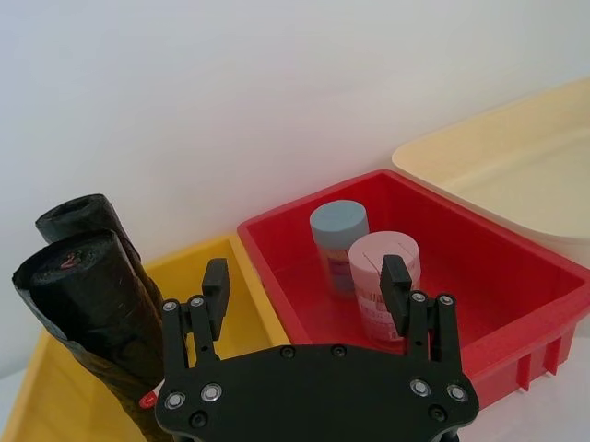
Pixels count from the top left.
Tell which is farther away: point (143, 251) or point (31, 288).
Point (143, 251)

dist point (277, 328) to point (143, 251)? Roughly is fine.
About 19 centimetres

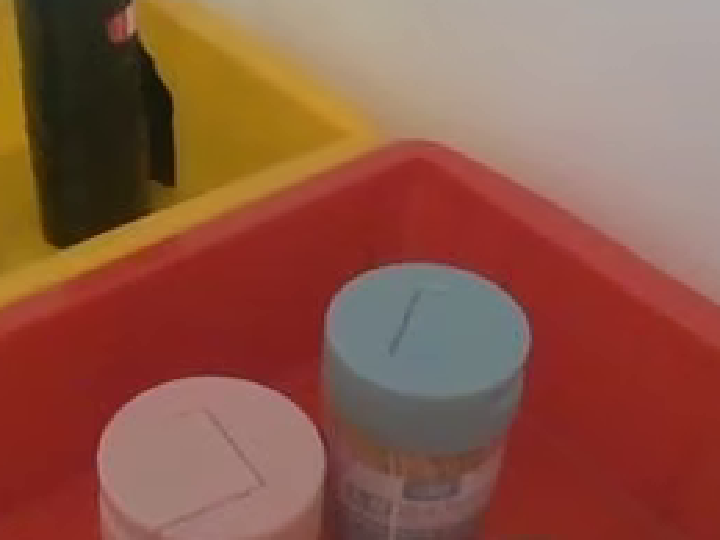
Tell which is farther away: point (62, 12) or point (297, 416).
Point (62, 12)

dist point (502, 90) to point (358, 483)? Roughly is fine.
About 16 centimetres

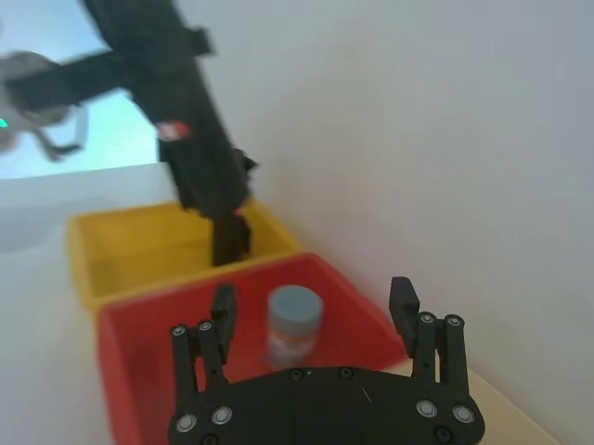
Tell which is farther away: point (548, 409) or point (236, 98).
Point (236, 98)

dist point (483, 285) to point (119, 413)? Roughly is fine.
About 29 centimetres

